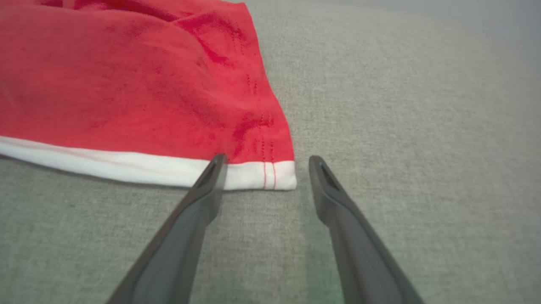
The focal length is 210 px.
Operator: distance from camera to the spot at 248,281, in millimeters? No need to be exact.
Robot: 86 mm
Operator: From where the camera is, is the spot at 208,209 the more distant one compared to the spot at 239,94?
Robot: no
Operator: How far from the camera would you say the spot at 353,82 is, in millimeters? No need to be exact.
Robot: 163 mm
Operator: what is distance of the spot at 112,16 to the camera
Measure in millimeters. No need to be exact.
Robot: 113 mm
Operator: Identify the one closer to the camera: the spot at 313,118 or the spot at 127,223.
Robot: the spot at 127,223
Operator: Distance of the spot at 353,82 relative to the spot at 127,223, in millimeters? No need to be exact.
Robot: 173 mm
